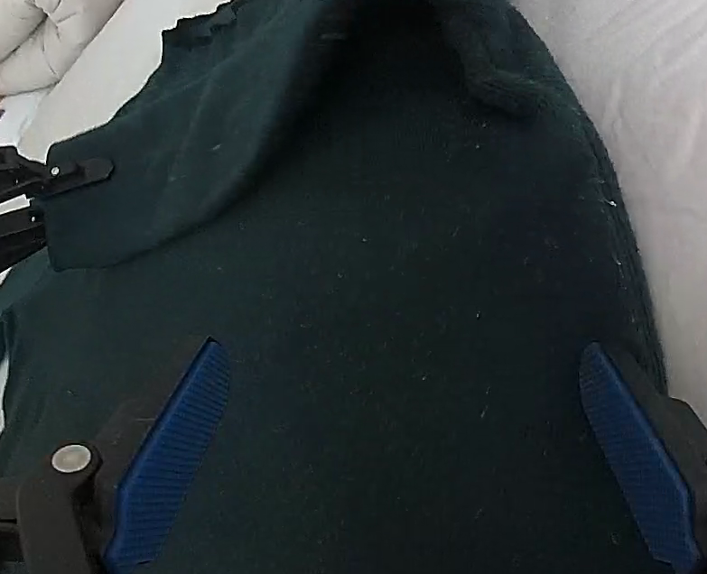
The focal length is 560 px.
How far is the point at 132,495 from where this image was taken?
7.5 cm

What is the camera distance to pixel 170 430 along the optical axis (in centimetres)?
9.1

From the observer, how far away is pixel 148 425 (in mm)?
88

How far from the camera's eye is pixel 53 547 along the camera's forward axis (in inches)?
2.42

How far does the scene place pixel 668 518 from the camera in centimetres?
7.0

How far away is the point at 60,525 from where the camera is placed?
2.58 inches

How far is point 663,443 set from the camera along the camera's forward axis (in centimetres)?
7.8
